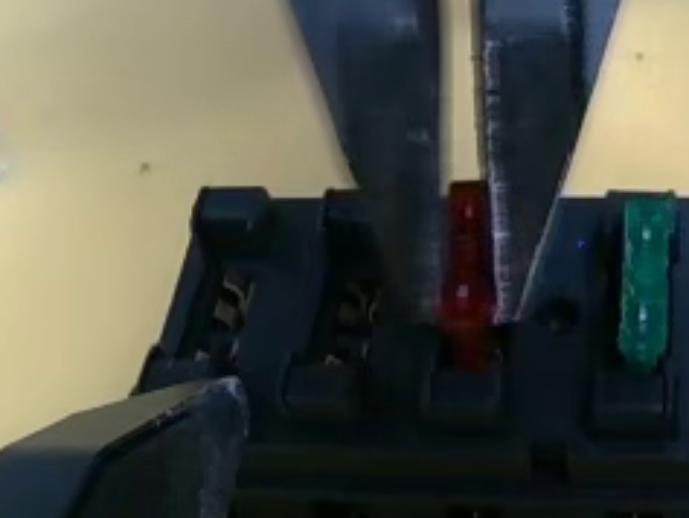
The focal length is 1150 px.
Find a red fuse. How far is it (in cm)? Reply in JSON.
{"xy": [469, 295], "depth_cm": 11.2}
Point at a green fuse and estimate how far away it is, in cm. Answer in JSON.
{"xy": [643, 339], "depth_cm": 11.5}
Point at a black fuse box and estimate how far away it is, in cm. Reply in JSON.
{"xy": [559, 487], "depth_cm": 11.8}
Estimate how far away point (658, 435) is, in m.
0.114
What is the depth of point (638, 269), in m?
0.119
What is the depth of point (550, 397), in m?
0.117
